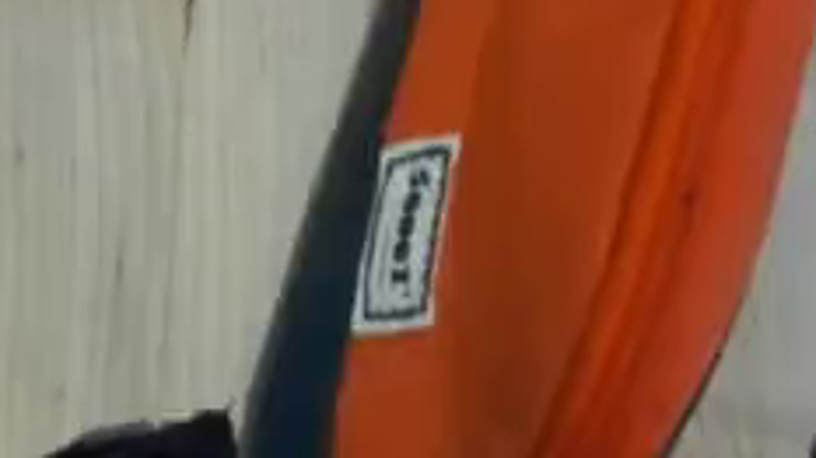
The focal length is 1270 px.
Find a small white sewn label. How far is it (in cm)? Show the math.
Position in the image: (397, 302)
Opposite edges: (392, 331), (418, 140)
Size in pixels = √((418 − 392)² + (331 − 140)²) = 193 px
Physical size ≈ 3.7 cm
Distance from the camera = focal length × physical size ÷ size in pixels = 1270 × 3.7 ÷ 193 = 24.3 cm
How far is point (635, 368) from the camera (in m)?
0.191
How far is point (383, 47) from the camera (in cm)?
28.6
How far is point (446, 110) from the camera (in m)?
0.235
